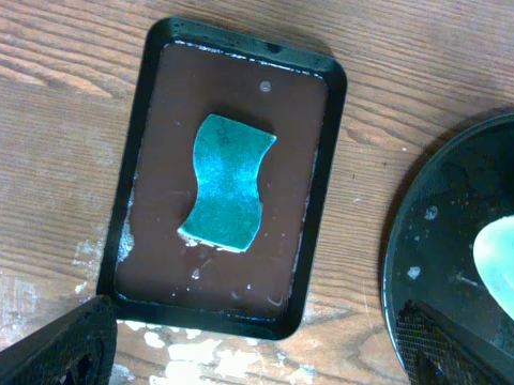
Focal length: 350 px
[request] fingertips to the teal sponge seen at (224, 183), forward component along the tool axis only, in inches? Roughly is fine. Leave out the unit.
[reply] 10
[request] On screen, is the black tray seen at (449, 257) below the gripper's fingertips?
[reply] no
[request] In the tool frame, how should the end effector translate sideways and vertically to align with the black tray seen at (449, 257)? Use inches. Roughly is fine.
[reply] 8 to the right and 6 down
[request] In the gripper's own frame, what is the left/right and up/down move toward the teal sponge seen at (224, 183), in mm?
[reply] 33 to the left and 71 down
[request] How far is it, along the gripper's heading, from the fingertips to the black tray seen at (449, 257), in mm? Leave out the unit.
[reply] 243
